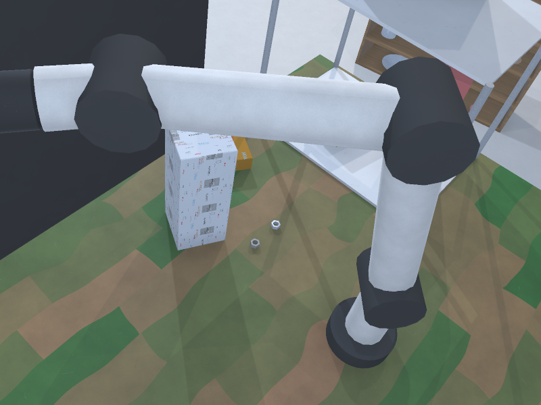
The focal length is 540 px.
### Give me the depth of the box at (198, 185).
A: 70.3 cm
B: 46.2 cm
A

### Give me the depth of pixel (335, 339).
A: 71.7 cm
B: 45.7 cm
A

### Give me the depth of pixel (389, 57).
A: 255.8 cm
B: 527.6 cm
A

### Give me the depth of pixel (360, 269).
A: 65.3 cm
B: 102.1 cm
A

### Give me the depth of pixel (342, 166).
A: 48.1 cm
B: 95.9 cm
B

